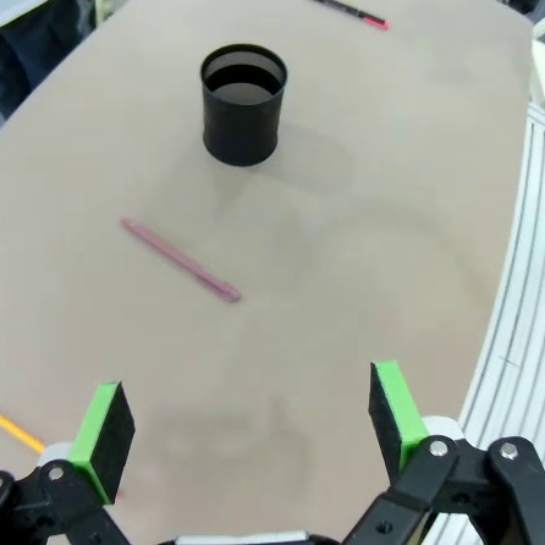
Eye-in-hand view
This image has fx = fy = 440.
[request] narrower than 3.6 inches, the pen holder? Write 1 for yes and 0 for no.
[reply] 1
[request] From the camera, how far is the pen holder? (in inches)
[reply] 17.0
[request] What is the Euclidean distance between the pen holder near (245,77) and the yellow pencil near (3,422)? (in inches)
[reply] 16.3
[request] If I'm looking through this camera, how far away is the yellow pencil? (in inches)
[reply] 13.9
